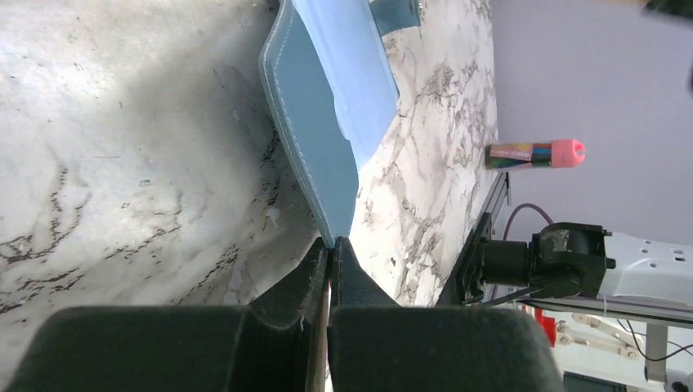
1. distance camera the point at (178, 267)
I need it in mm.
114 millimeters
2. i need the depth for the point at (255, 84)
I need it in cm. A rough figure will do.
14 centimeters
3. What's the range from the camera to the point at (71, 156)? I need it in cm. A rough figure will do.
9 centimeters
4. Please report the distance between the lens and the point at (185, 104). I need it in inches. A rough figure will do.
5 inches
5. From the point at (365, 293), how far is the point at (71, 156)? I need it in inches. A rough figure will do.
3 inches
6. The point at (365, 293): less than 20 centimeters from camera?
Yes
